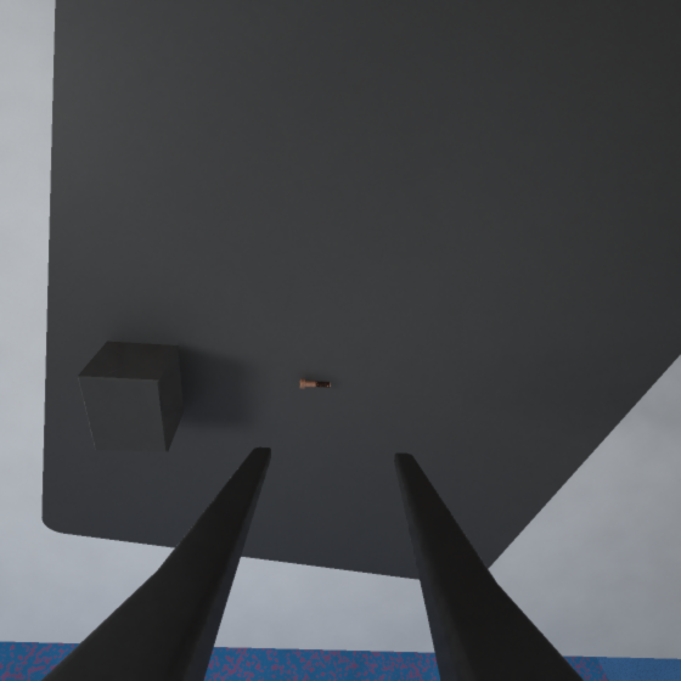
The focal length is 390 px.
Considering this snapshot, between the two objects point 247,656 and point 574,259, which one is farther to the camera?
point 247,656

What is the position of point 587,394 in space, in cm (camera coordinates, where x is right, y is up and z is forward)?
(16.4, -3.6, 26.2)

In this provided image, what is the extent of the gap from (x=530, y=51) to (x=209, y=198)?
150 mm

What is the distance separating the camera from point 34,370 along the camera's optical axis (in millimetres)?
220

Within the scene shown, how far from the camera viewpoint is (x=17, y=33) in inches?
5.86

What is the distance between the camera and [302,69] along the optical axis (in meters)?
0.160

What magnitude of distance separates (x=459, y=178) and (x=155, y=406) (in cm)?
18.4

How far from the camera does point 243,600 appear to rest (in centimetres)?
35.2

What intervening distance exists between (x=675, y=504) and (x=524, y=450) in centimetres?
17.4

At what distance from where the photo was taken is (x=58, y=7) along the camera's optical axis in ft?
0.473

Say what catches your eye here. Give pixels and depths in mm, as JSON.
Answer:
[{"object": "bolt", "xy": [313, 383], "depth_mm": 232}]

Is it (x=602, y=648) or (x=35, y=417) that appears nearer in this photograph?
(x=35, y=417)

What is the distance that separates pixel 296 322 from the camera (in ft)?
0.710

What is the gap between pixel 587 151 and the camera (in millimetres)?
185

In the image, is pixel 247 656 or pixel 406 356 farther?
pixel 247 656

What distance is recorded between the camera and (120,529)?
287 millimetres

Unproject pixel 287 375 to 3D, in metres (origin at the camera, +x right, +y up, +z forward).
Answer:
(-0.031, -0.020, 0.233)
